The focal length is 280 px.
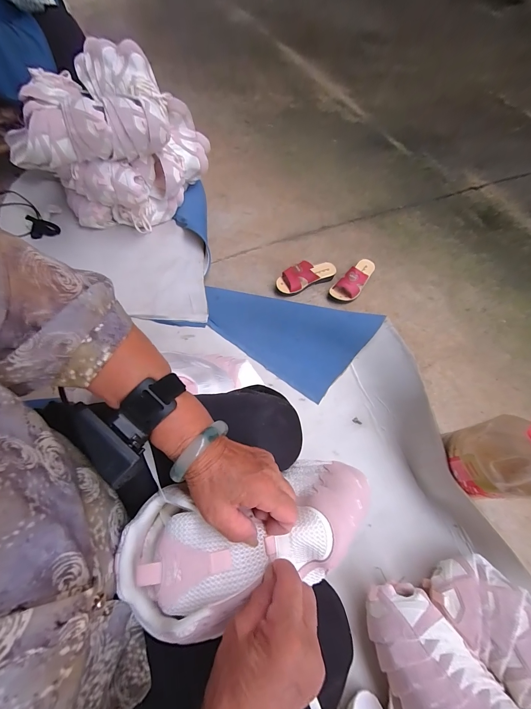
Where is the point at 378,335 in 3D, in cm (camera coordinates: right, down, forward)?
(33.1, -5.4, 82.5)

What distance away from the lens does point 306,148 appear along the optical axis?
4.351 feet

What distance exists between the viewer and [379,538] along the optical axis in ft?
2.171

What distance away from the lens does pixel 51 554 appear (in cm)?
17.4

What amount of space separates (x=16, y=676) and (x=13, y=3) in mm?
1433

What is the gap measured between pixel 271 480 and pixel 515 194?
1.747 meters

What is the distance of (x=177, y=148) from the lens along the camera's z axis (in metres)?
0.995

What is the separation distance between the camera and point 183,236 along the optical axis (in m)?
1.004

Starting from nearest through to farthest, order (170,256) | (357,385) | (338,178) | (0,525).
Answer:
(0,525) → (357,385) → (170,256) → (338,178)

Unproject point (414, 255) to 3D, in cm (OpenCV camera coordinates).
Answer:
(55.7, -36.8, 105.6)

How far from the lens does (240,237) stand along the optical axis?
3.567 feet

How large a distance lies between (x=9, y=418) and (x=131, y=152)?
946 mm

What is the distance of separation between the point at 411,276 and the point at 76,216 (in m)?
1.222

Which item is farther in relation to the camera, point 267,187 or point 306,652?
point 267,187

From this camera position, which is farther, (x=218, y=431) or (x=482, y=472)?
(x=482, y=472)

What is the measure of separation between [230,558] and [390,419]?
24.99 inches

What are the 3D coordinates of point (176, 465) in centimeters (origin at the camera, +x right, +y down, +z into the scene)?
(-7.6, 9.5, 24.3)

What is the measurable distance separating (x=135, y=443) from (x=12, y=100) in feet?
4.191

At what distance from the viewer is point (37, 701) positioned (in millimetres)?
147

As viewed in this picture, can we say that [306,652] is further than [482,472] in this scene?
No

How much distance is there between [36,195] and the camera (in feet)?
3.404

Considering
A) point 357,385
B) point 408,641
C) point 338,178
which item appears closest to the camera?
point 408,641

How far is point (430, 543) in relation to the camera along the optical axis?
640 mm
